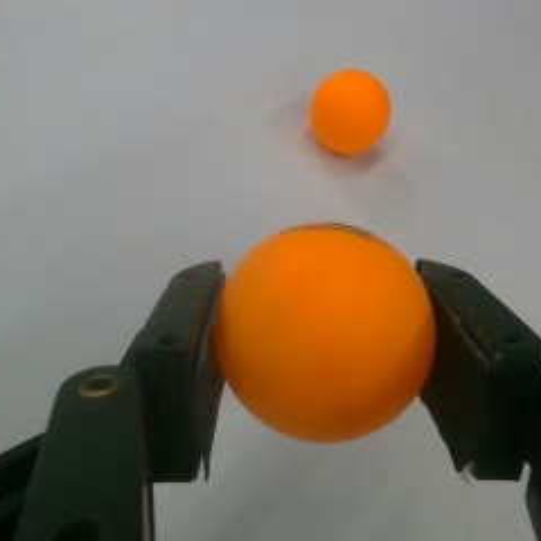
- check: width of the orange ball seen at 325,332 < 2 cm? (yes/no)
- no
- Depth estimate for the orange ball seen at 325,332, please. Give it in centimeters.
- 7.2 cm
